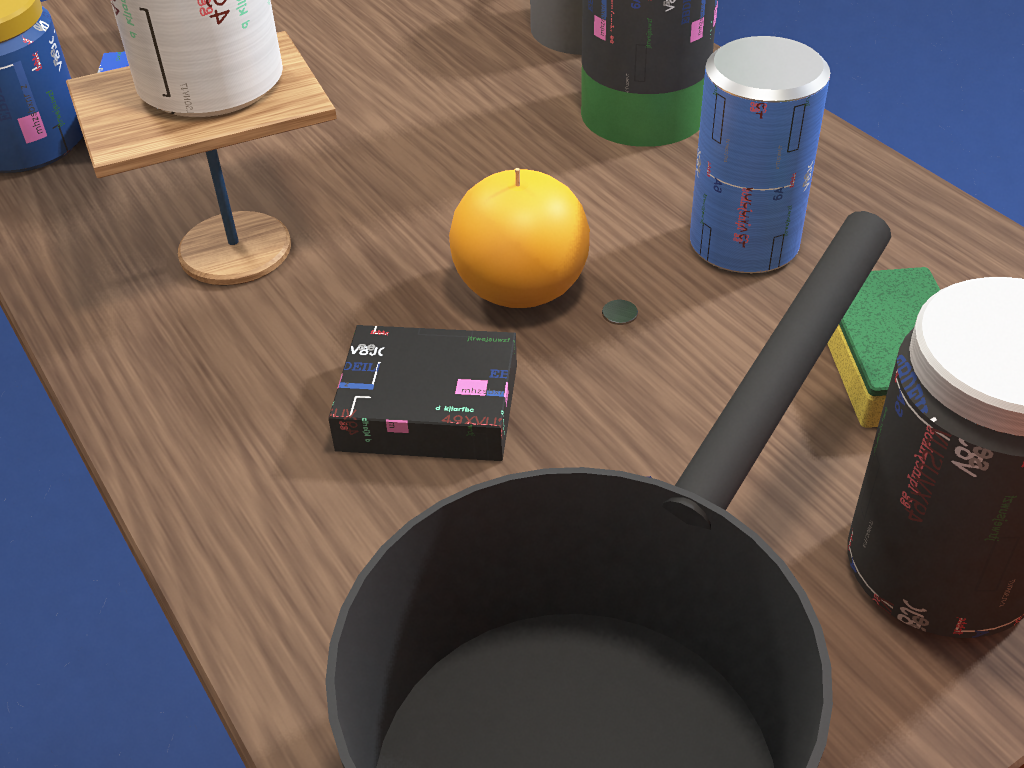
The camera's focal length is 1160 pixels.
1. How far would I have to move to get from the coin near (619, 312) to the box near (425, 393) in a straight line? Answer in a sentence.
It's about 0.138 m.
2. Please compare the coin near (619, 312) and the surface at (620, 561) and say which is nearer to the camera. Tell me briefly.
Looks like the surface at (620, 561).
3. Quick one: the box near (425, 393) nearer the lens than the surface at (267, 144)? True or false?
True.
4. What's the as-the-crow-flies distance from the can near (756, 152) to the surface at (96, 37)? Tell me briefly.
Around 0.572 m, point to point.
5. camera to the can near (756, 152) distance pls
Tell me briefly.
Roughly 0.626 m from the viewpoint.
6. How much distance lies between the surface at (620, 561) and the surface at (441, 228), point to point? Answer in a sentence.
The distance is about 0.311 m.
